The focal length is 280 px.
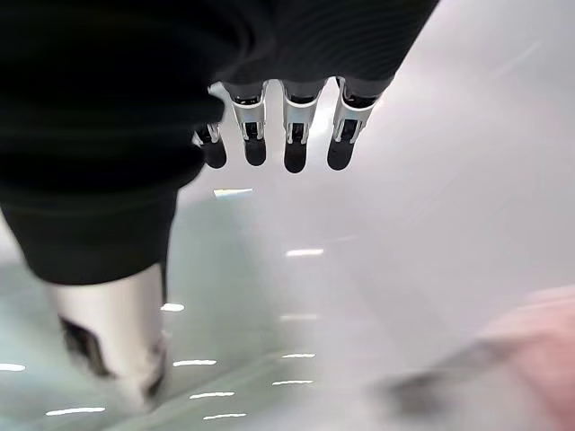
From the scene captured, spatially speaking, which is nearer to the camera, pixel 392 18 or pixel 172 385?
pixel 392 18

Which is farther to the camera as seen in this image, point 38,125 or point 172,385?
point 172,385

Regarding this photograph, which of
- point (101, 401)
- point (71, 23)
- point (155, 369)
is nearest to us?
point (71, 23)

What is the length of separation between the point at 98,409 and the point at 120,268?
554mm

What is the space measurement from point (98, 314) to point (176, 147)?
0.200 feet

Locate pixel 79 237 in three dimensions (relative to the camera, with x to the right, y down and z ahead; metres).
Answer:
(-0.041, 0.002, 0.060)

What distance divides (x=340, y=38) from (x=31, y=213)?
0.082 metres

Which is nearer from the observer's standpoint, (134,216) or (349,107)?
(134,216)

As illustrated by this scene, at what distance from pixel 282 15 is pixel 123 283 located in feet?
0.276

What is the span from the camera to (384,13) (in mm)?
69

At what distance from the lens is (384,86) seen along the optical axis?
10.8 cm

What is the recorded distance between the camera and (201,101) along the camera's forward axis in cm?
6.6

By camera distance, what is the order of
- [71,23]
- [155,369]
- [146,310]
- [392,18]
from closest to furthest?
[71,23], [392,18], [146,310], [155,369]

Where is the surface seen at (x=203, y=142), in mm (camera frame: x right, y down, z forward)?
(-57, -69, 229)

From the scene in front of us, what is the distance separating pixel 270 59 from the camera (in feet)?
0.273

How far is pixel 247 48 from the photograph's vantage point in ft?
0.242

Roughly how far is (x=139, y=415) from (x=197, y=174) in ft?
1.804

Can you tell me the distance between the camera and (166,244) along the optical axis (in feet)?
0.276

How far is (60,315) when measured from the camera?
92mm

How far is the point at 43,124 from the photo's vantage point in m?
0.049

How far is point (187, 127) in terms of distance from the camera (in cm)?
6.6

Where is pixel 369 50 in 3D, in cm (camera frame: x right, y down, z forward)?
(2.6, -4.9, 7.9)

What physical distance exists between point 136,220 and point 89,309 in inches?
1.65
